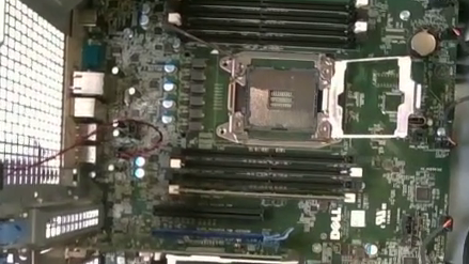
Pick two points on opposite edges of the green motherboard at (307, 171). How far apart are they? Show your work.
Physical size ≈ 28.4 cm
Edge pixels: (104, 169), (448, 174)
Size in pixels = sqrt((448 - 104)^2 + (174 - 169)^2) = 344 px
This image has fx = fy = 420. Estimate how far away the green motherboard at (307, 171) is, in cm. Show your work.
Distance = focal length * physical size / size in pixels = 420 * 28.4 / 344 = 34.7 cm
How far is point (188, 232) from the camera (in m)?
0.348
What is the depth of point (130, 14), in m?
0.347
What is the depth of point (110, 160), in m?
0.347
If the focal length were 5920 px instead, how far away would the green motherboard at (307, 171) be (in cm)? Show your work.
Distance = focal length * physical size / size in pixels = 5920 * 28.4 / 344 = 488.7 cm
